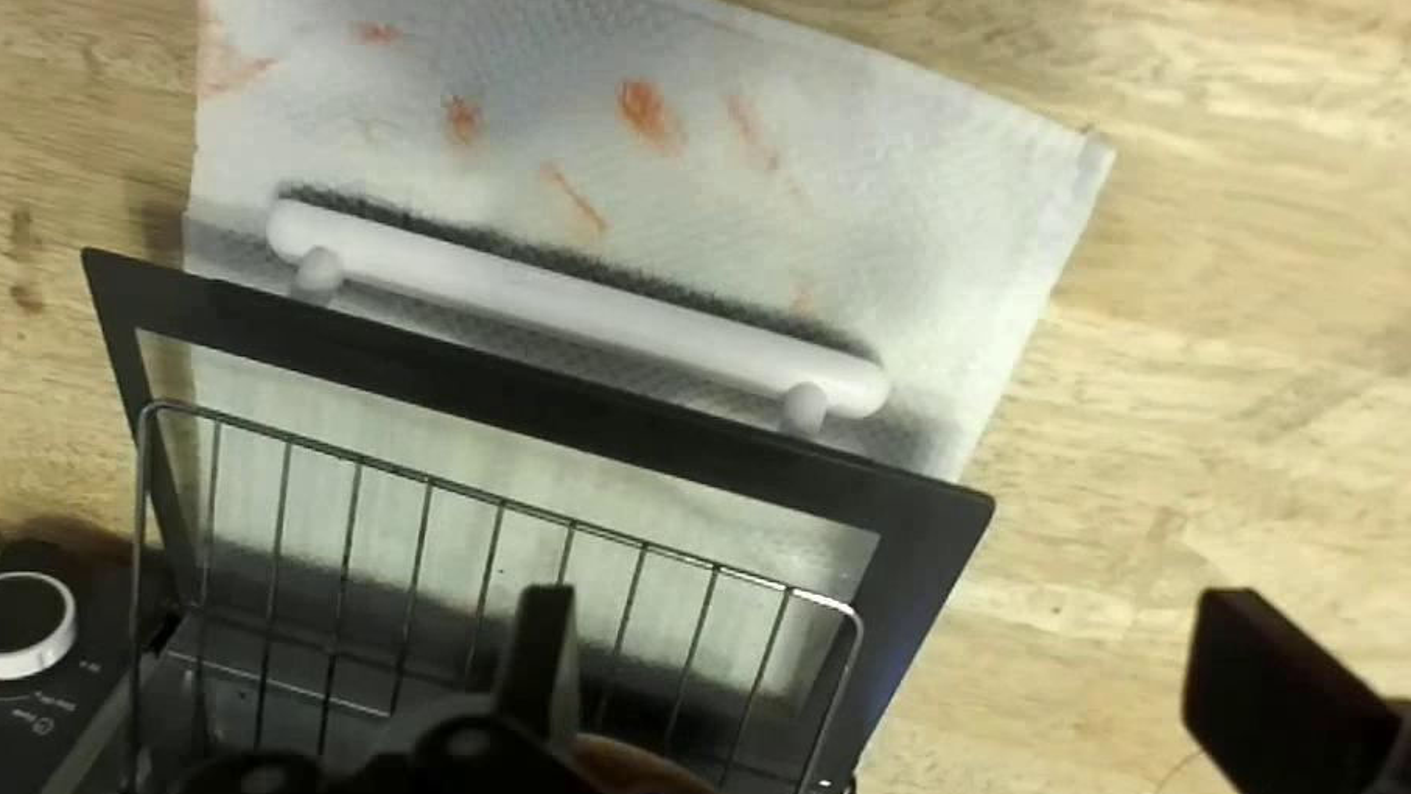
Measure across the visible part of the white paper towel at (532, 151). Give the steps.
Physical size: about 27.5 cm
Edge pixels: (201, 59), (1048, 295)
Size in the image = sqrt((1048 - 201)^2 + (295 - 59)^2) = 879 px
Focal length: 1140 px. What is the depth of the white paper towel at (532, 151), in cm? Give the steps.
Depth = focal length * physical size / size in the image = 1140 * 27.5 / 879 = 35.7 cm
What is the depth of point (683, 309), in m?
0.38
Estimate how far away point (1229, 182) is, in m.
0.32
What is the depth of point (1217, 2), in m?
0.30
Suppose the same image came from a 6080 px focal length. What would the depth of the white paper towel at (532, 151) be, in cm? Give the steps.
Depth = focal length * physical size / size in the image = 6080 * 27.5 / 879 = 190.2 cm
